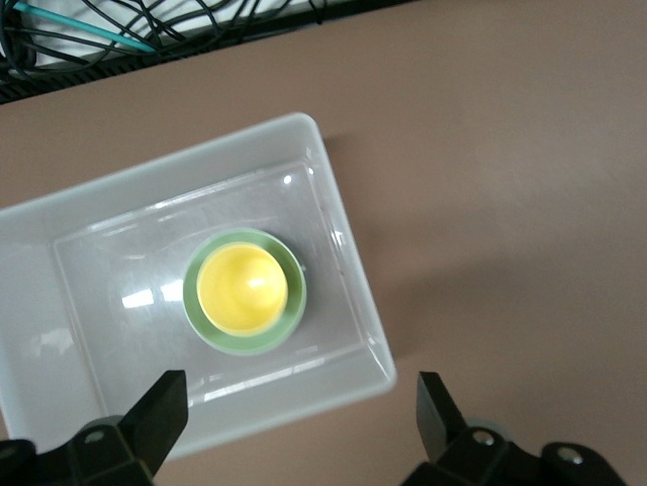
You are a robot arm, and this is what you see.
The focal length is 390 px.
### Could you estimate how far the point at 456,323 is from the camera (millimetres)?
420 mm

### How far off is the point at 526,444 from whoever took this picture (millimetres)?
416 mm

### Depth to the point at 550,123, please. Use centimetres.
42.5 cm

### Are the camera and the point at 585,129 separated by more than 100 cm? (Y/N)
N

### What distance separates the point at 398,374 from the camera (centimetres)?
41.9 cm

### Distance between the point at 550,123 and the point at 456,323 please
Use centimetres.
24.2 cm

